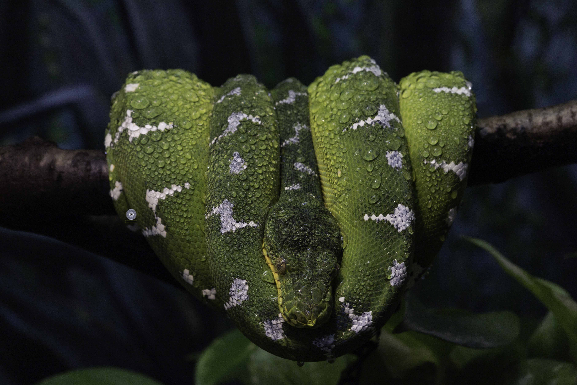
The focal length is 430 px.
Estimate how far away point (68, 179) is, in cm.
22.3
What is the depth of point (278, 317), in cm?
15.4
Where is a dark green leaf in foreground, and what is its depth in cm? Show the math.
Position in the image: (460, 325)
Edges: (404, 317), (517, 333)
Span in the image = sqrt((517 - 404)**2 + (333 - 317)**2) = 114 px
Physical span ~ 5.5 cm
Depth = focal length * physical span / span in the image = 430 * 5.5 / 114 = 20.7 cm
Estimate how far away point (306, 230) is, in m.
0.164
